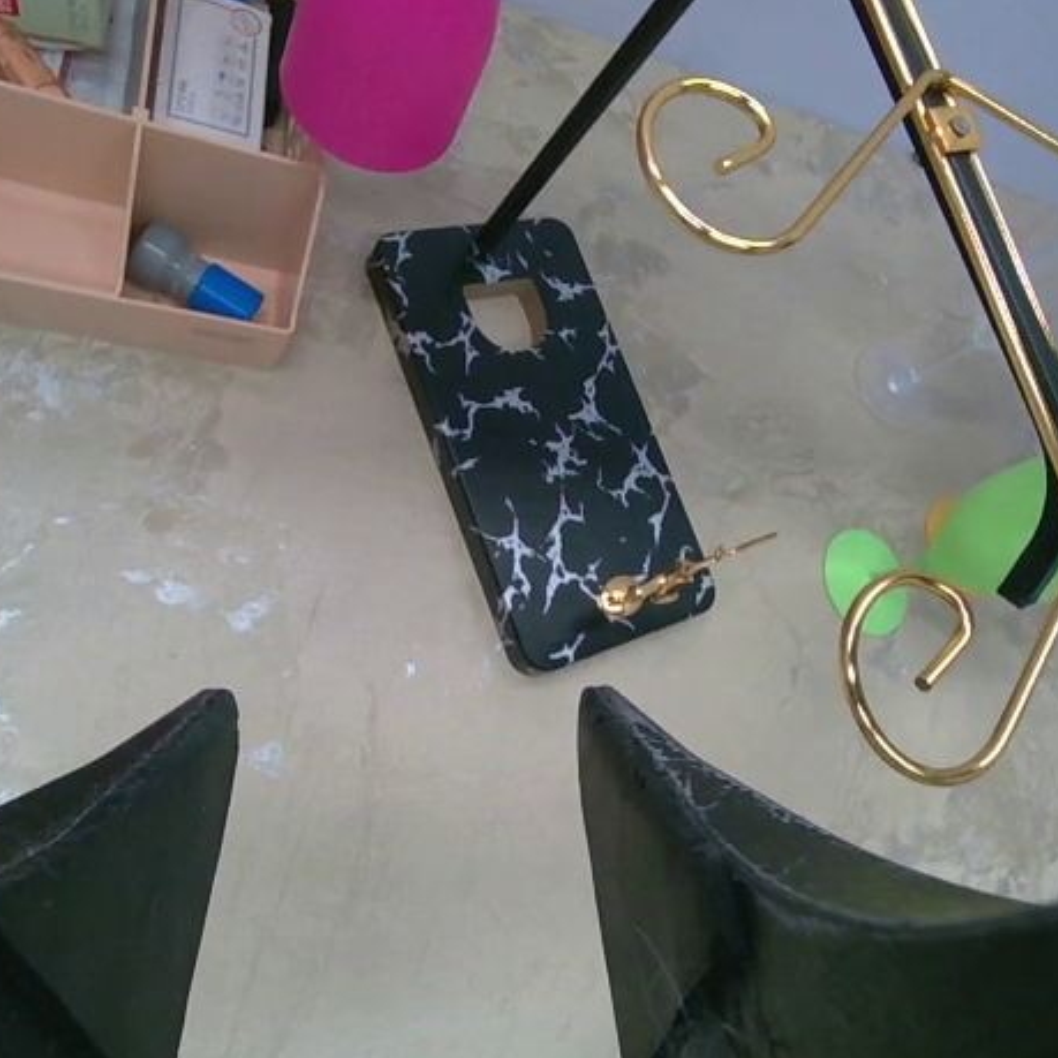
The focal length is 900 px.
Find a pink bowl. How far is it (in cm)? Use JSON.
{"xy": [381, 70], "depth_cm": 33.9}
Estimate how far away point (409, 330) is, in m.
0.50
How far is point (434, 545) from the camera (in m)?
0.49
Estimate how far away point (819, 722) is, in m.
0.56
